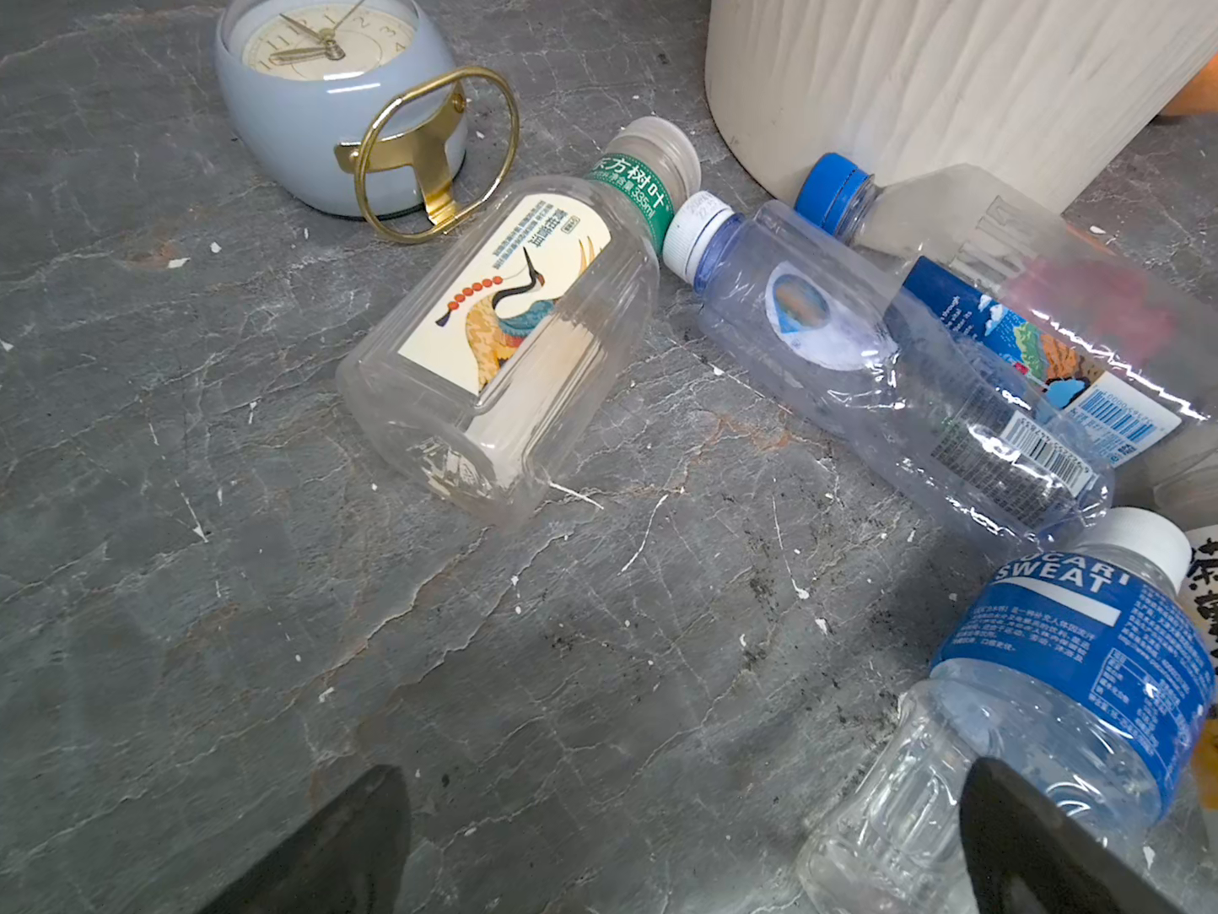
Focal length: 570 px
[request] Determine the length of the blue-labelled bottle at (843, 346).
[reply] 0.176 metres.
